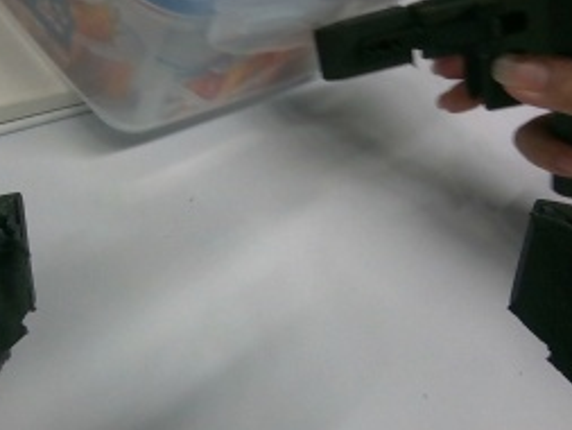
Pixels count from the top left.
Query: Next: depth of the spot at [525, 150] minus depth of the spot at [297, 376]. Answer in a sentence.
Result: The depth of the spot at [525, 150] minus the depth of the spot at [297, 376] comes out to 2.9 inches.
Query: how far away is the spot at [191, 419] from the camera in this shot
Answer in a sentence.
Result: Relative to the camera, the spot at [191, 419] sits at a depth of 6.0 inches.
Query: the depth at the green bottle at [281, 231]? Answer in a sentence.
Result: I don't see the green bottle anywhere in the frame.
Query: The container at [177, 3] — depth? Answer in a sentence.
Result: Seen from the camera, the container at [177, 3] lies at a depth of 5.8 inches.
